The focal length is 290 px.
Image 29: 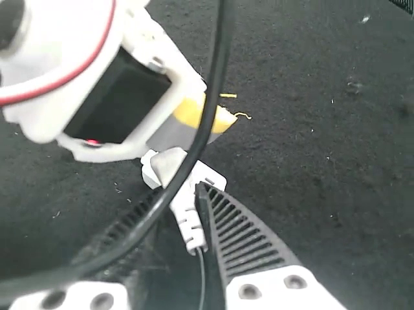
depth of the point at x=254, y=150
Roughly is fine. 22 cm
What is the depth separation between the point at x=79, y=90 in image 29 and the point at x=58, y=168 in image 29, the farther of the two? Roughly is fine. 11 cm
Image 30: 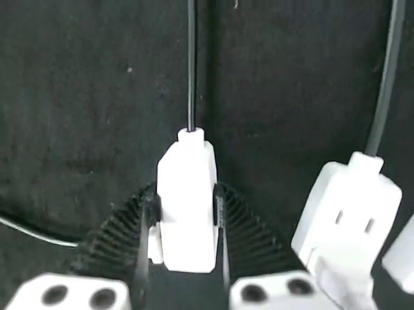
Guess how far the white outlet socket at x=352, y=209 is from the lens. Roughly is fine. 12 cm
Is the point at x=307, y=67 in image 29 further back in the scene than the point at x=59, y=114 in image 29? yes
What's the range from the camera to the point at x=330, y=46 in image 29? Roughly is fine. 30 cm
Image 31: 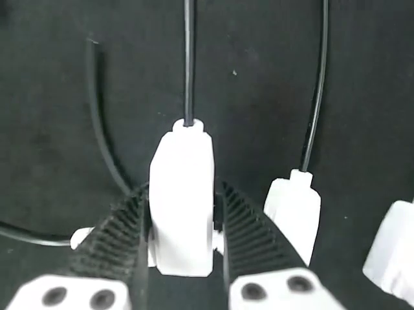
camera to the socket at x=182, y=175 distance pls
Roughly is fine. 10 cm
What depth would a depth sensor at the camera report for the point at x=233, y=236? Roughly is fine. 10 cm
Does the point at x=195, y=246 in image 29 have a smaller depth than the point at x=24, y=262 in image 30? yes
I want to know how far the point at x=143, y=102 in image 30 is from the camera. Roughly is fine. 12 cm
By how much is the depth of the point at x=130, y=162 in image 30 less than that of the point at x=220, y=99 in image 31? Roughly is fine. 3 cm
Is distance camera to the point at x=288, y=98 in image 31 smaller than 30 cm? yes
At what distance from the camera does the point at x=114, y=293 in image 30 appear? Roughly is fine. 7 cm
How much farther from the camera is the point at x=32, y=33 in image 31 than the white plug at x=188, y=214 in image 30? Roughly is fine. 5 cm
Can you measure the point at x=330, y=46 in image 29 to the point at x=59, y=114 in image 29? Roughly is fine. 29 cm
